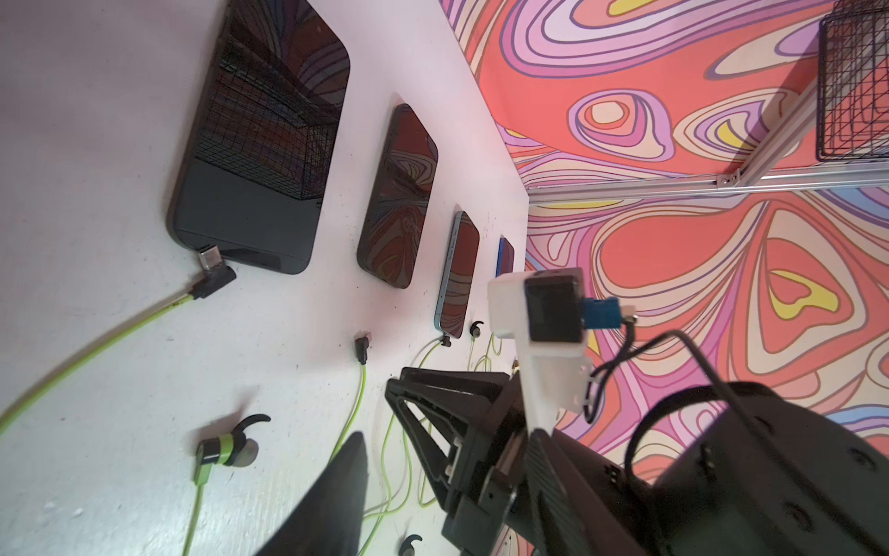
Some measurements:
The move that takes the tool tip to the phone at [405, 172], in its own frame, is 37 mm left, 36 mm up and 232 mm forward.
